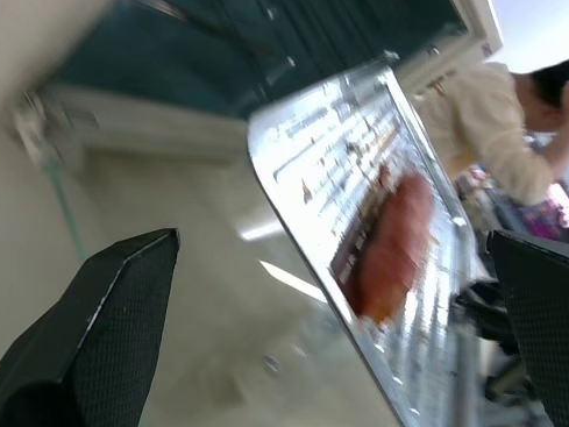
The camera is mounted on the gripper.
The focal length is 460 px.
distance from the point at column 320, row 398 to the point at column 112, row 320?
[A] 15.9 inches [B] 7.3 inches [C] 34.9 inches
[B]
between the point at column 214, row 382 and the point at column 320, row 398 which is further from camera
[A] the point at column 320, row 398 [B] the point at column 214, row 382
[A]
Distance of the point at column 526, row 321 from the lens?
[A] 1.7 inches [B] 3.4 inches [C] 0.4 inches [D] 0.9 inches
[B]
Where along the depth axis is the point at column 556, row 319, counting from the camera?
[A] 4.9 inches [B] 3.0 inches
[B]
